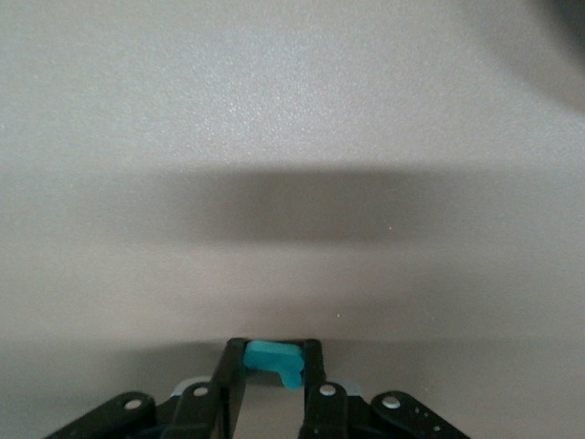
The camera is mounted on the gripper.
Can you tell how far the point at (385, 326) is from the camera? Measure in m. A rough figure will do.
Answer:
0.15 m
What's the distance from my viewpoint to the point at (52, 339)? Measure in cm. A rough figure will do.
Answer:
16 cm
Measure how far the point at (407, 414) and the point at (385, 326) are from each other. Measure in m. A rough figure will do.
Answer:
0.05 m
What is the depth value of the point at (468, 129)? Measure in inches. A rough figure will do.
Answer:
5 in
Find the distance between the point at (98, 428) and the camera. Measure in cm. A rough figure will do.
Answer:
10 cm
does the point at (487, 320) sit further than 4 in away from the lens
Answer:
yes
